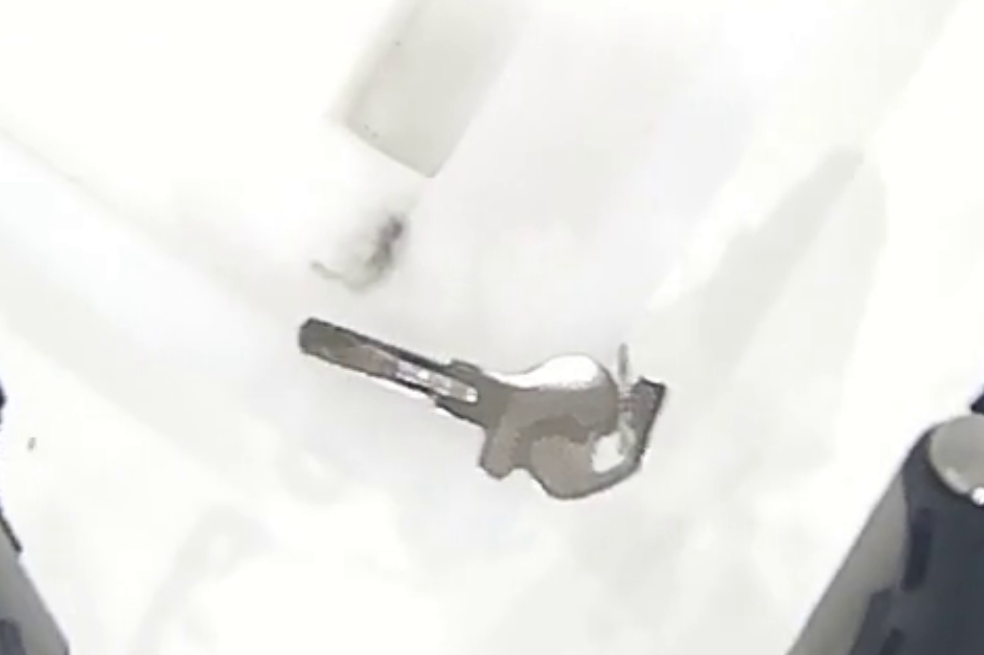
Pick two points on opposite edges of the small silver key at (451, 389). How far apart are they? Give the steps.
True span ~ 6.2 cm
Edge pixels: (300, 342), (638, 447)
Apparent span = sqrt((638 - 300)**2 + (447 - 342)**2) = 354 px
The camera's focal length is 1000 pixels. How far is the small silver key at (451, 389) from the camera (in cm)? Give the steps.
Depth = focal length * true span / apparent span = 1000 * 6.2 / 354 = 17.5 cm
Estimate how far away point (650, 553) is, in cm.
21.9
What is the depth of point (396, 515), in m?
0.23
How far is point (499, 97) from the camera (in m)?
0.19
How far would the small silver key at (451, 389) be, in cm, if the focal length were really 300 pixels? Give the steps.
Depth = focal length * true span / apparent span = 300 * 6.2 / 354 = 5.3 cm
